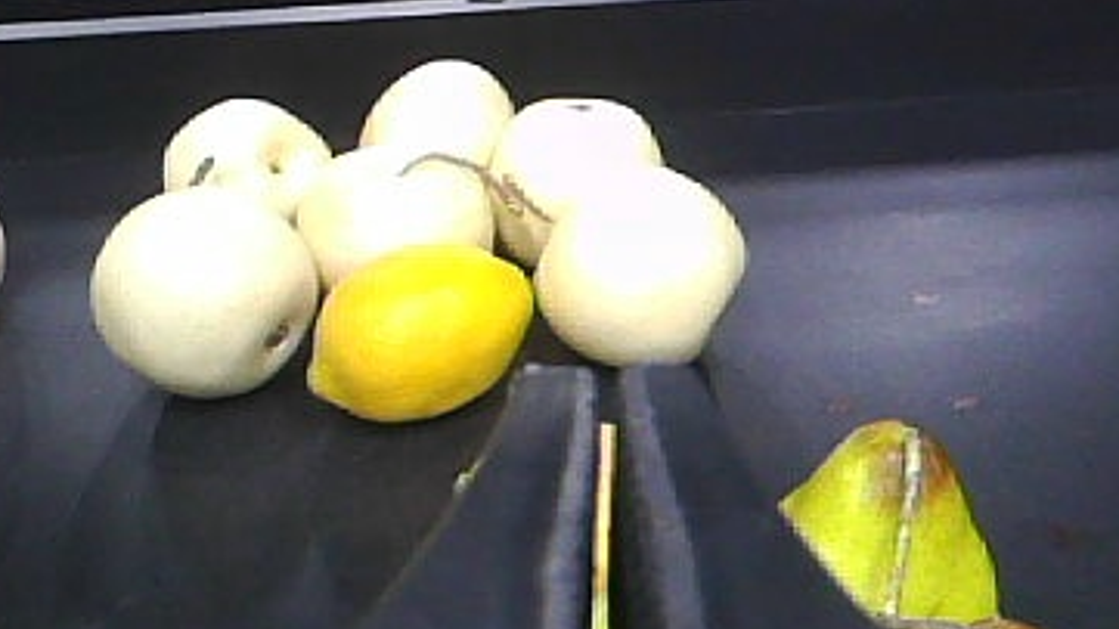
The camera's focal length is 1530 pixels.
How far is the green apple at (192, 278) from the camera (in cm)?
60.6
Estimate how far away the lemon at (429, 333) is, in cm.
58.7
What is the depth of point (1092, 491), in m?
0.549
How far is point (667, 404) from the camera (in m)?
0.109
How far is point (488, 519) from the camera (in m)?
0.092
